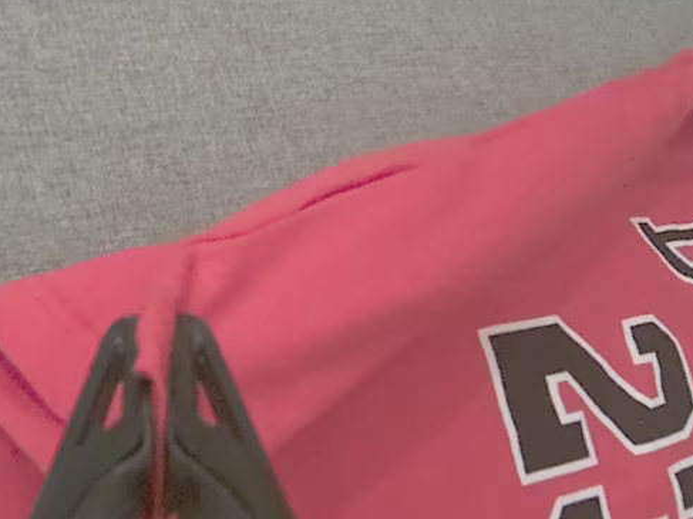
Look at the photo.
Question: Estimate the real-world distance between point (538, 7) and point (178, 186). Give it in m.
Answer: 0.177m

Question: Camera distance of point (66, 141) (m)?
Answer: 0.166m

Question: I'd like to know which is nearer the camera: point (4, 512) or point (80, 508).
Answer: point (80, 508)

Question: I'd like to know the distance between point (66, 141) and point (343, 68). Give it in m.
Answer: 0.094m

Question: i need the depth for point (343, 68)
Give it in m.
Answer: 0.224m

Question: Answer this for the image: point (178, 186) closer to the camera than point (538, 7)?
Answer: yes

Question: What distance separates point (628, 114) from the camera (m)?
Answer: 0.208m

